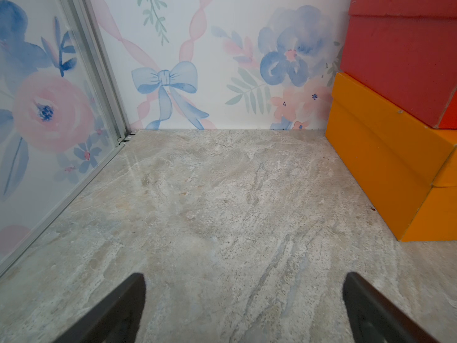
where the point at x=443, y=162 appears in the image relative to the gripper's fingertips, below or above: above
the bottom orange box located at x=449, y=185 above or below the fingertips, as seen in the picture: above
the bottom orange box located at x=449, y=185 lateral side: right
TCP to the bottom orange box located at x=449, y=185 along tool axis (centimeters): 9.5
